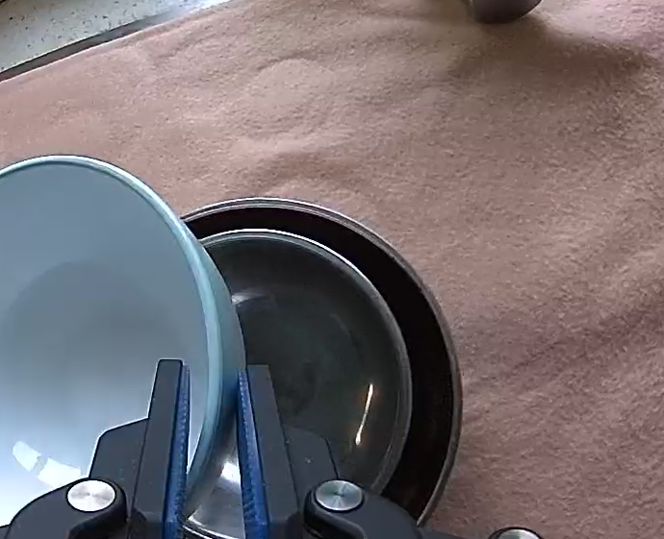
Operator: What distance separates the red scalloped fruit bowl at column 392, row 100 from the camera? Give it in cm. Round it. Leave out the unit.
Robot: Not in view.
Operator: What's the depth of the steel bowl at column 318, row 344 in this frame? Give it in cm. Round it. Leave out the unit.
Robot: 19
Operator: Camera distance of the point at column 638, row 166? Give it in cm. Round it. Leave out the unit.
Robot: 24
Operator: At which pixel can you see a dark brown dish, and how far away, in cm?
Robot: column 432, row 352, 18 cm
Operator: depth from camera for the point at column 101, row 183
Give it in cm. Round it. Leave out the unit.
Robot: 14
